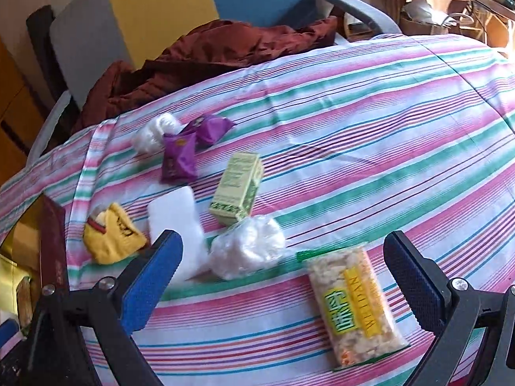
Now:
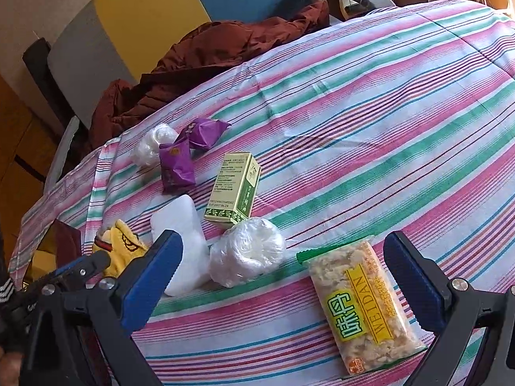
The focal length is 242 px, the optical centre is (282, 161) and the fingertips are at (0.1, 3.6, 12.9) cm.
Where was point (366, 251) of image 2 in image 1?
[361, 255]
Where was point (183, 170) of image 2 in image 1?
[186, 162]
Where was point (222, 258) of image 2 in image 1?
[226, 251]
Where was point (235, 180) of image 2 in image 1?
[243, 179]
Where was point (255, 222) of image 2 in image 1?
[262, 220]
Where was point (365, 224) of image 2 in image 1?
[358, 232]
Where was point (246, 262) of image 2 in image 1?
[250, 257]
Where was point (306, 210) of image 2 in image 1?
[305, 214]
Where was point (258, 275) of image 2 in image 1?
[257, 270]
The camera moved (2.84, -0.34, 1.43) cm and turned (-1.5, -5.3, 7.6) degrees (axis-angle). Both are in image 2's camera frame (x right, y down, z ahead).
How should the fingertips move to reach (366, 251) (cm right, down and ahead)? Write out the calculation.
In image 1: (361, 255)
Lens distortion: significant, but it mostly cancels in the depth
With the camera's turn undone = (361, 255) rotated by (1.5, 5.3, -7.6) degrees = (398, 238)
Parallax in x = 398 − 366 = 32 px
Pixels from centre = 398 − 282 = 116 px
Depth = (focal length × move right − pixels from centre × move ahead) / parallax = (242 × 2.84 − 116 × 1.43) / 32 = (687.28 − 165.88) / 32 = 521.4 / 32 = 16.3 cm
Right of the camera ≈ 6.3 cm
Down from the camera ≈ 6.7 cm
From the fingertips = (right, down, depth) − fingertips = (6.3, 6.7, 16.3) − (0.1, 3.6, 12.9) = (6.2, 3.1, 3.4) cm
Would the fingertips close on that exact spot? no
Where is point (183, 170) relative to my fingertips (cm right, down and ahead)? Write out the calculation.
In image 1: (186, 162)
Lens distortion: small
With the camera's turn undone = (186, 162) rotated by (1.5, 5.3, -7.6) degrees = (212, 167)
Parallax in x = 212 − 183 = 29 px
Pixels from centre = 212 − 282 = -70 px
Depth = (focal length × move right − pixels from centre × move ahead) / parallax = (242 × 2.84 − (-70) × 1.43) / 29 = (687.28 − (-100.1)) / 29 = 787.38 / 29 = 27.2 cm
Right of the camera ≈ -11.7 cm
Down from the camera ≈ 1.1 cm
From the fingertips = (right, down, depth) − fingertips = (-11.7, 1.1, 27.2) − (0.1, 3.6, 12.9) = (-11.8, -2.5, 14.3) cm
Would the fingertips close on that exact spot? no
